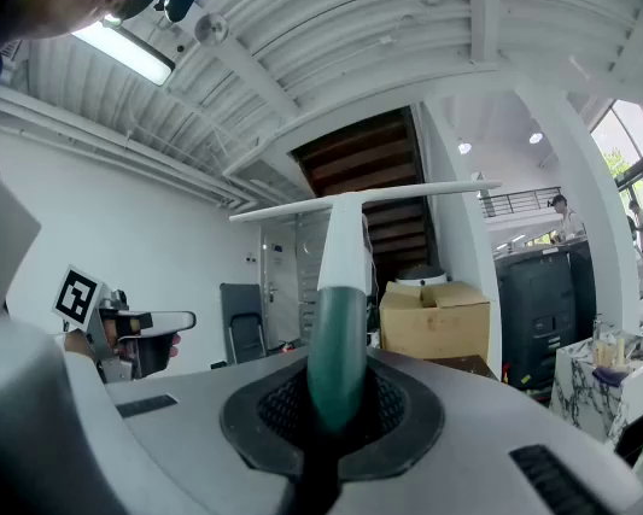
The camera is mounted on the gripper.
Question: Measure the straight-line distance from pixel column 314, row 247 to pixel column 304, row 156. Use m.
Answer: 1.133

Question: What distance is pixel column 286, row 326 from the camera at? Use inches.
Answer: 121.5

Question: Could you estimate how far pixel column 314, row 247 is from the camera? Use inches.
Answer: 56.4

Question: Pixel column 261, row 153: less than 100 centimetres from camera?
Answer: no

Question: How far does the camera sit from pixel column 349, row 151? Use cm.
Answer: 177.4

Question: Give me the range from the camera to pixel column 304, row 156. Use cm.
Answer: 186.0

